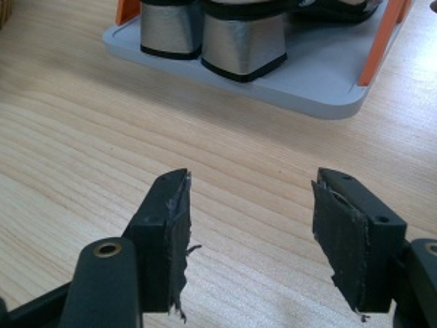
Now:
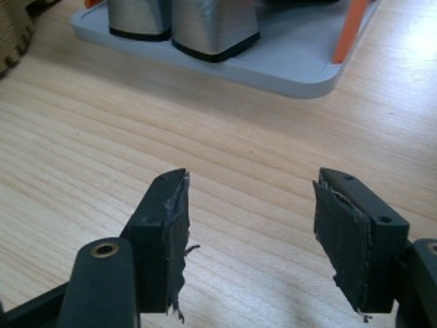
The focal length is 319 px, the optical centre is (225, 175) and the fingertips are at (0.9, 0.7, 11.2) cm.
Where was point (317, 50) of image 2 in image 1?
[343, 72]
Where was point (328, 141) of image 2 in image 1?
[355, 162]
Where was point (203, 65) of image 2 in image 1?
[233, 84]
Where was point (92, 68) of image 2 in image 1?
[125, 84]
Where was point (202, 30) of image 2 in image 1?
[233, 51]
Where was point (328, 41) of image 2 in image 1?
[353, 63]
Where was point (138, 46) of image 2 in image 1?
[169, 64]
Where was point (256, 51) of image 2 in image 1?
[283, 72]
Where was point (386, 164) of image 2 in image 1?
[413, 187]
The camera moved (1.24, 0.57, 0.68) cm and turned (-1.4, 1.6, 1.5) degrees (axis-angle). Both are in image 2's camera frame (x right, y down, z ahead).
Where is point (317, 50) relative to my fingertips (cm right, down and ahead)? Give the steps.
Same point in image 1: (343, 72)
Lens distortion: small
Corrected for the turn = (343, 72) rotated by (1.4, -1.6, -1.5) degrees = (331, 61)
Disparity in x = 331 - 317 = 14 px
Pixels from centre = 331 - 225 = 106 px
Depth = (focal length * move right - pixels from centre * move ahead) / disparity = (319 * 1.24 - 106 * 0.68) / 14 = (395.56 - 72.08) / 14 = 323.48 / 14 = 23.1 cm
Right of the camera = (x - centre x) * depth / focal length = (317 - 225) * 23.1 / 319 = 6.7 cm
Down from the camera = (y - centre y) * depth / focal length = (50 - 175) * 23.1 / 319 = -9.1 cm
Offset = (right, down, depth) - fingertips = (6.7, -9.1, 23.1) - (0.9, 0.7, 11.2) = (5.8, -9.8, 11.9) cm
Between the fingers? no
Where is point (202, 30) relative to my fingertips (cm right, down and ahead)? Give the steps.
Same point in image 1: (233, 51)
Lens distortion: small
Corrected for the turn = (233, 51) rotated by (1.4, -1.6, -1.5) degrees = (221, 42)
Disparity in x = 221 - 202 = 19 px
Pixels from centre = 221 - 225 = -4 px
Depth = (focal length * move right - pixels from centre * move ahead) / disparity = (319 * 1.24 - (-4) * 0.68) / 19 = (395.56 - (-2.72)) / 19 = 398.28 / 19 = 21.0 cm
Right of the camera = (x - centre x) * depth / focal length = (202 - 225) * 21.0 / 319 = -1.5 cm
Down from the camera = (y - centre y) * depth / focal length = (30 - 175) * 21.0 / 319 = -9.5 cm
Offset = (right, down, depth) - fingertips = (-1.5, -9.5, 21.0) - (0.9, 0.7, 11.2) = (-2.4, -10.2, 9.8) cm
Between the fingers? no
